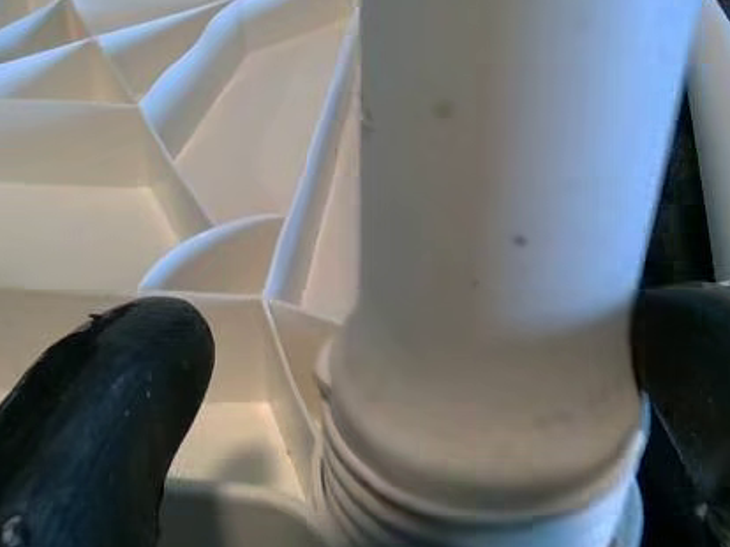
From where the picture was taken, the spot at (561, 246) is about 7.0 cm away.
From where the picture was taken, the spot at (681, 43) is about 6.6 cm away.
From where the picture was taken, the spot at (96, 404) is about 7.0 cm away.
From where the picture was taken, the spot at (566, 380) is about 7.9 cm away.
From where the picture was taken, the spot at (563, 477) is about 8.3 cm away.
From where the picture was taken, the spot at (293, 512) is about 10.7 cm away.
